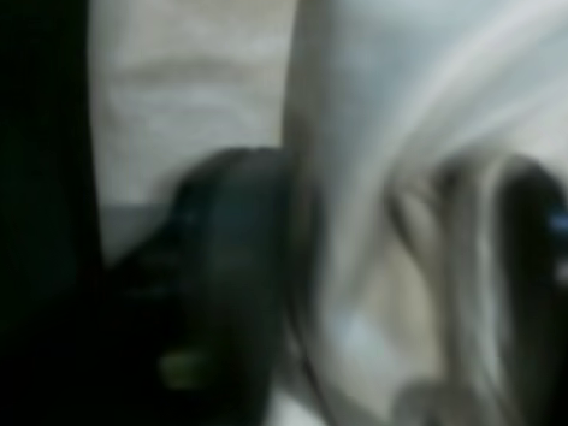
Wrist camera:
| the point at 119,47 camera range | 14.4 cm |
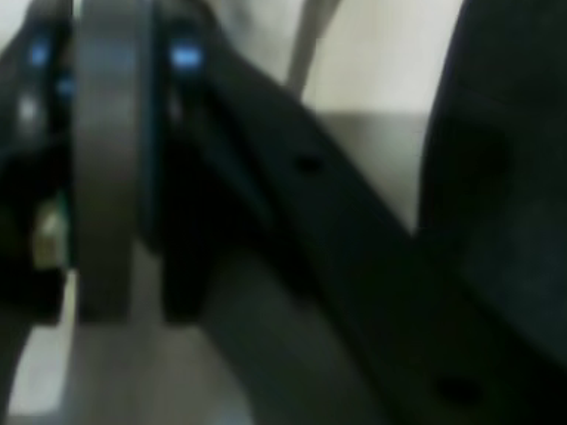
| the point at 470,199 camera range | 14.1 cm |
